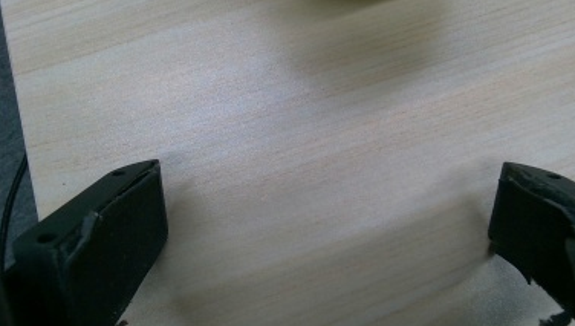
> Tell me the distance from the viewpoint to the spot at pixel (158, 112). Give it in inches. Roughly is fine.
The spot at pixel (158, 112) sits about 4 in away.
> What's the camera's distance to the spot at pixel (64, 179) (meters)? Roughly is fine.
Estimated at 0.11 m.
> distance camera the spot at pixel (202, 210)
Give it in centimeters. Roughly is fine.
About 10 cm from the camera.
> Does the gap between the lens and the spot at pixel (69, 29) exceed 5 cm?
yes
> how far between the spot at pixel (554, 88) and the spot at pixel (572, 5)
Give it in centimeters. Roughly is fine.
3 cm or so.
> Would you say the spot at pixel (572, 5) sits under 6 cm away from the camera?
no
